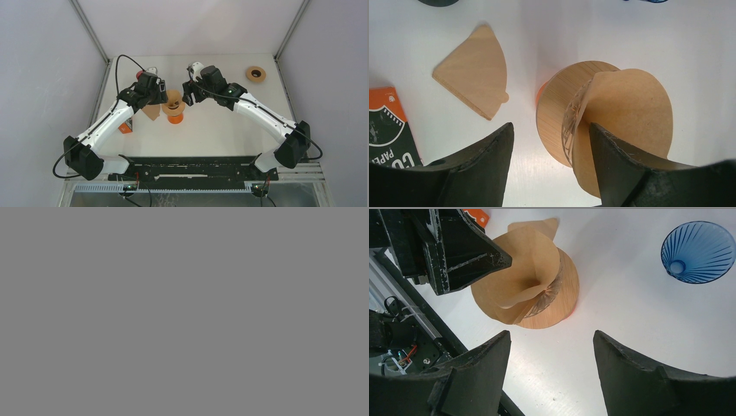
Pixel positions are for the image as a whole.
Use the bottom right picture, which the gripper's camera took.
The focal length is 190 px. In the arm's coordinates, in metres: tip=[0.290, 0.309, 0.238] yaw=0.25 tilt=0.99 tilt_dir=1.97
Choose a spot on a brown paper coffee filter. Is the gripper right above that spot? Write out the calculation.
Brown paper coffee filter: at (518, 273)
Where the gripper would land: (579, 329)
Gap right in the image ≈ -0.059 m
Gap up in the image ≈ 0.072 m
Image right, in the arm's axes = (cos(yaw), sin(yaw)) = (cos(0.25), sin(0.25)) = (0.969, 0.247)
Image up, in the arm's axes = (-sin(yaw), cos(yaw)) = (-0.247, 0.969)
Move = gap right × image right + gap up × image up = -0.059 × (0.969, 0.247) + 0.072 × (-0.247, 0.969) = (-0.075, 0.055) m
New position = tip + move = (0.290, 0.309) + (-0.075, 0.055) = (0.215, 0.364) m
Length of the move = √((-0.075)² + 0.055²) = 0.093 m
Lined up (within 0.02 m)? 0.093 ≥ 0.02, so no
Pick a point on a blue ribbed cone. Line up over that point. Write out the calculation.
Blue ribbed cone: at (698, 250)
Where the gripper would land: (579, 329)
Gap right in the image ≈ 0.193 m
Gap up in the image ≈ 0.125 m
Image right, in the arm's axes = (cos(yaw), sin(yaw)) = (cos(0.25), sin(0.25)) = (0.969, 0.247)
Image up, in the arm's axes = (-sin(yaw), cos(yaw)) = (-0.247, 0.969)
Move = gap right × image right + gap up × image up = 0.193 × (0.969, 0.247) + 0.125 × (-0.247, 0.969) = (0.156, 0.169) m
New position = tip + move = (0.290, 0.309) + (0.156, 0.169) = (0.446, 0.478) m
Length of the move = √(0.156² + 0.169²) = 0.230 m
Already lined up (within 0.02 m)? 0.230 ≥ 0.02, so no
